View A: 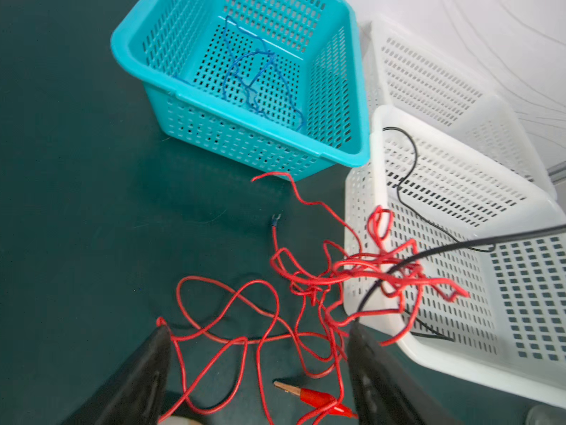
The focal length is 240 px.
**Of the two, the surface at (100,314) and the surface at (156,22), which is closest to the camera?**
Pretty sure it's the surface at (100,314).

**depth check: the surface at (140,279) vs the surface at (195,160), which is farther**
It's the surface at (195,160).

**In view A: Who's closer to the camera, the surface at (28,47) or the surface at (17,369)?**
The surface at (17,369) is closer.

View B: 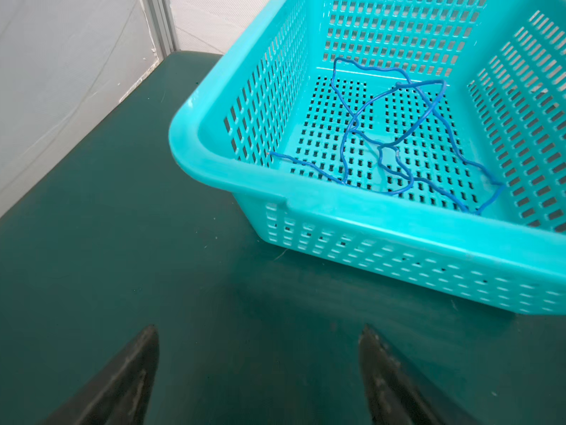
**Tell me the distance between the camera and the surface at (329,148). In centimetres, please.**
Maybe 25.7 cm.

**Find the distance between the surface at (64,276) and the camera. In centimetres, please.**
Roughly 16.4 cm from the viewpoint.

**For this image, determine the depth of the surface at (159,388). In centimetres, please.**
13.5 cm, roughly.

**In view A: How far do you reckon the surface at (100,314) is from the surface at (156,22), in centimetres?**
Looks like 26.3 cm.

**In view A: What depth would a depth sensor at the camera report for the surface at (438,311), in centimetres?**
I'd estimate 35.1 cm.

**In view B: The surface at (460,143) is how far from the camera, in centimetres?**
27.7 cm.

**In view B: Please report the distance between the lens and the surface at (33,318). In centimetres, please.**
Estimated at 14.7 cm.

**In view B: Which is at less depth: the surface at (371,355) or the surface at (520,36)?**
The surface at (371,355) sits closer.

